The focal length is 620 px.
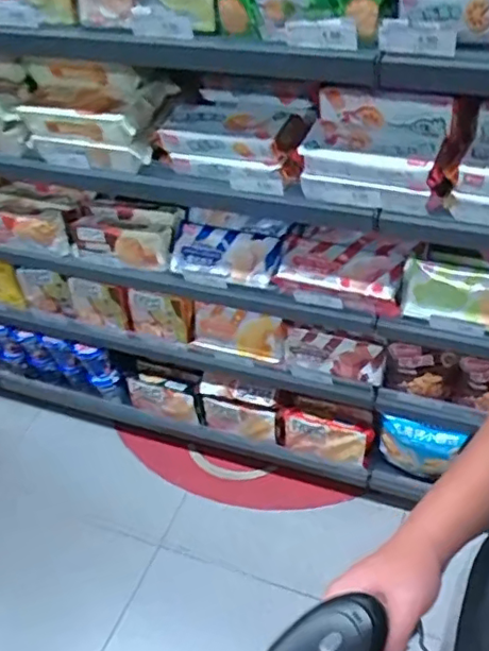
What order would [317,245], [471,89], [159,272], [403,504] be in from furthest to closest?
[403,504] > [159,272] > [317,245] > [471,89]

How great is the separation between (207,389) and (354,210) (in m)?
0.703

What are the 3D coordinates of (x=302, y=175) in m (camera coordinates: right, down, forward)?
(0.098, -0.243, 1.056)

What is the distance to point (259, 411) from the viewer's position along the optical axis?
5.170 feet

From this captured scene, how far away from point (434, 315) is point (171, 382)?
784 millimetres

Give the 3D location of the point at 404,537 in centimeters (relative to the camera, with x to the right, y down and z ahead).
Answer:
(12.9, 17.1, 47.7)

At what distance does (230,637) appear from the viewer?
1429mm

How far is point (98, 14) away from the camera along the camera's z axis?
3.410 ft

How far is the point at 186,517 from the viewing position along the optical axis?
1.661 meters

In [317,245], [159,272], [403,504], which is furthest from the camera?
[403,504]

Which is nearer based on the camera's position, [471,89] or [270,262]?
[471,89]

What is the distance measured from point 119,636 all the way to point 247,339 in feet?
2.574

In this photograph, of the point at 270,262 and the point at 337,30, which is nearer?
the point at 337,30

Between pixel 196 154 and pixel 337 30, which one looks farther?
pixel 196 154

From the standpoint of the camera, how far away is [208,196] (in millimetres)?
1185

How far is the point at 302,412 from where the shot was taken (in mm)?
1546

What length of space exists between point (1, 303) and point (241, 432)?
0.729 metres

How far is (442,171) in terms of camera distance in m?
0.958

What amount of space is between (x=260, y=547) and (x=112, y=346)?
2.159 ft

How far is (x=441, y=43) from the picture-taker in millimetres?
827

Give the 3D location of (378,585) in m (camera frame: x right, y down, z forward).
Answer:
(0.103, 0.200, 0.452)

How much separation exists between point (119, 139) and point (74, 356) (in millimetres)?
738

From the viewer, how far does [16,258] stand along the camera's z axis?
5.019 ft
